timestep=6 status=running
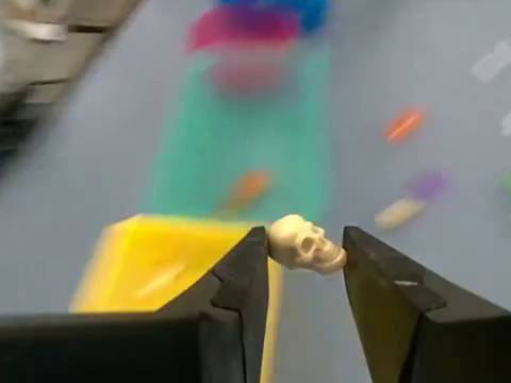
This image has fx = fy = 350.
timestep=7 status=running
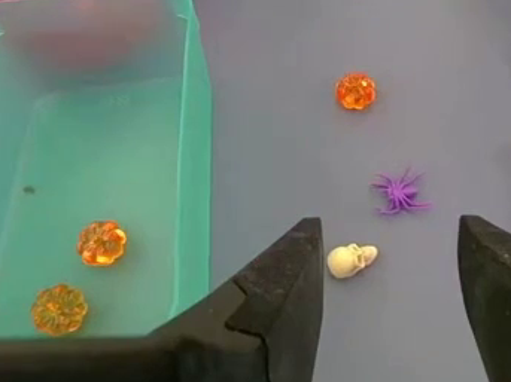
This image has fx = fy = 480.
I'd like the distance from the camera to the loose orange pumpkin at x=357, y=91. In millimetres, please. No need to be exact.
Approximately 282 mm.

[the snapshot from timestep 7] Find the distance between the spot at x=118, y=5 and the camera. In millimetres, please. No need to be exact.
Its depth is about 273 mm.

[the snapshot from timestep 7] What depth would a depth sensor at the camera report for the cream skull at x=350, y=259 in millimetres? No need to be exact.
231 mm or so.

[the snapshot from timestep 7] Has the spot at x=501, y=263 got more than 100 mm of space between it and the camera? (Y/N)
N.

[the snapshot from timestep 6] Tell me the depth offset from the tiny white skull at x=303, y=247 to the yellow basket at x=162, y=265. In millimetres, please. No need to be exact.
Roughly 182 mm farther from the camera.

